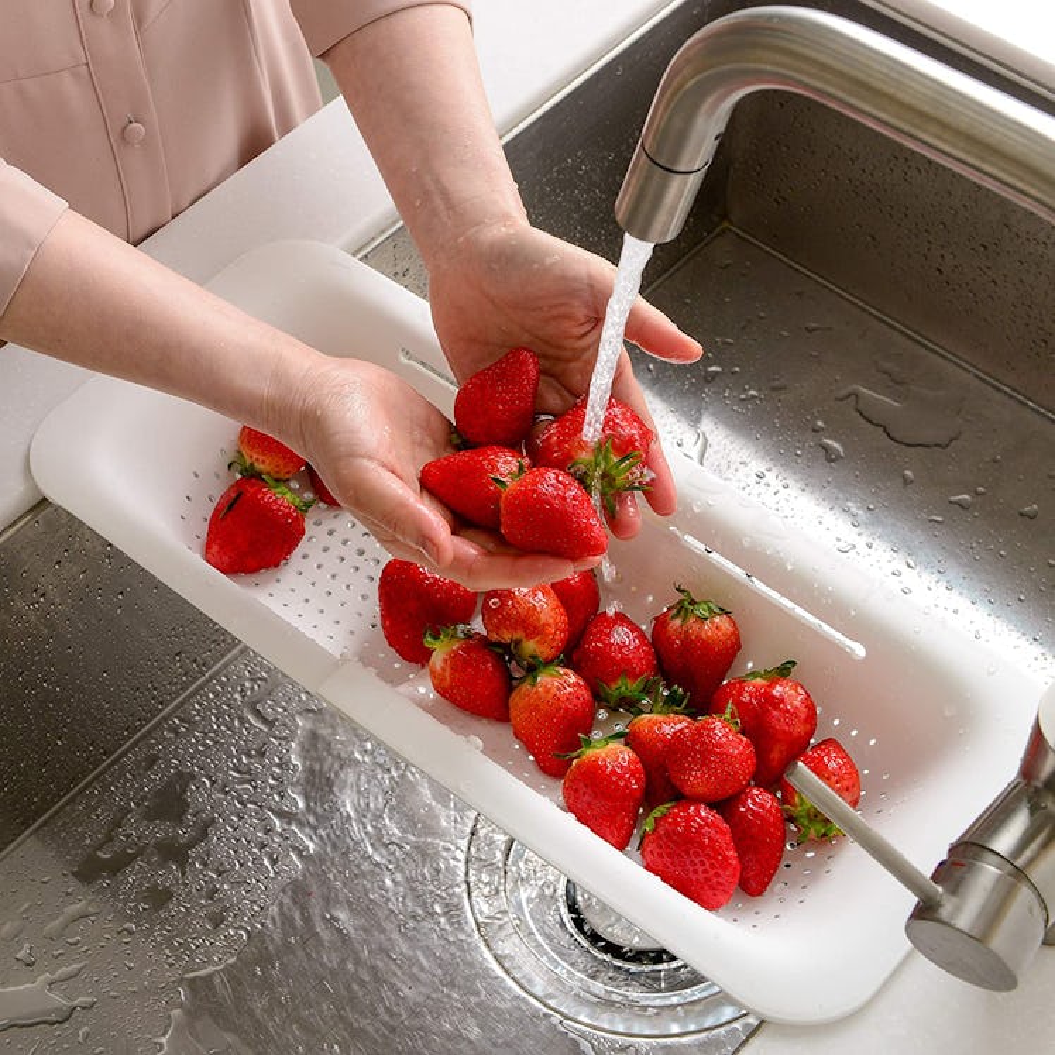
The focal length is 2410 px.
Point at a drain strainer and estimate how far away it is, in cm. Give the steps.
Location: (584, 951)
Endpoints: (468, 872), (731, 1050)
Size in the image = sqrt((731 - 468)^2 + (1050 - 872)^2) = 318 px
Real size: about 15.3 cm
Distance from the camera = focal length * real size / size in the image = 2410 * 15.3 / 318 = 116.0 cm
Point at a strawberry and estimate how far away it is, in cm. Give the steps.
Location: (770, 717)
Endpoints: (753, 672), (787, 766)
Size in the image = sqrt((787 - 753)^2 + (766 - 672)^2) = 100 px
Real size: about 4.6 cm
Distance from the camera = focal length * real size / size in the image = 2410 * 4.6 / 100 = 110.9 cm
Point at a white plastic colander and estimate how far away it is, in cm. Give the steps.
Location: (715, 552)
Endpoints: (81, 389), (948, 841)
Size in the image = sqrt((948 - 81)^2 + (841 - 389)^2) = 978 px
Real size: about 45.3 cm
Distance from the camera = focal length * real size / size in the image = 2410 * 45.3 / 978 = 111.6 cm
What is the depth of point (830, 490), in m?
1.35
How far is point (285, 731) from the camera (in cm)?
126.5
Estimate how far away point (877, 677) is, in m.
1.11
